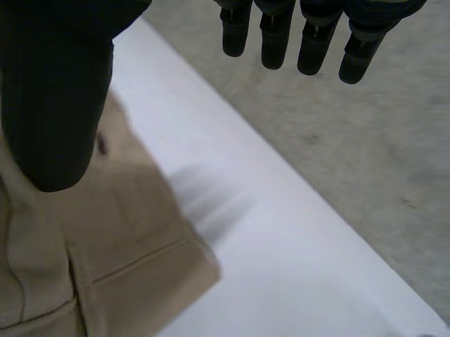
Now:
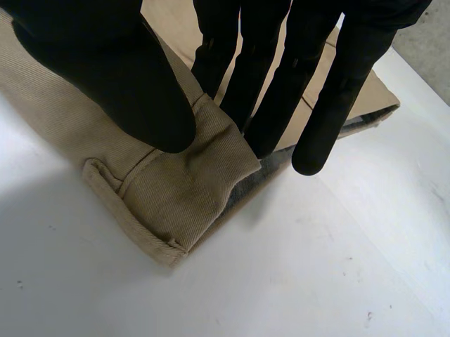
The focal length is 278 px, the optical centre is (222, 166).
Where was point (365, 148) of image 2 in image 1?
out of view
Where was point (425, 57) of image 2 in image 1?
[320, 176]
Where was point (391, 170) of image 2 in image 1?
out of view
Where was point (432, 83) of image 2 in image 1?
[330, 201]
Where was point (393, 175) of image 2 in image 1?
out of view
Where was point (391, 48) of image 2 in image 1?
[288, 165]
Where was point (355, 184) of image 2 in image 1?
out of view
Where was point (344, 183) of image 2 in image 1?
out of view
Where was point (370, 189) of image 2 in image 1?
out of view
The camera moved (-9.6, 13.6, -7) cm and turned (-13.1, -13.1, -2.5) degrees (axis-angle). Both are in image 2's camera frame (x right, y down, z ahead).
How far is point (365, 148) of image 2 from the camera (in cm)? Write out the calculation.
Match in image 1: out of view, so can't triangulate
Depth by eye ≈ 27.8 cm
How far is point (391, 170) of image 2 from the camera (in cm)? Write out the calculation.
Match in image 1: out of view, so can't triangulate
Depth by eye ≈ 28.3 cm
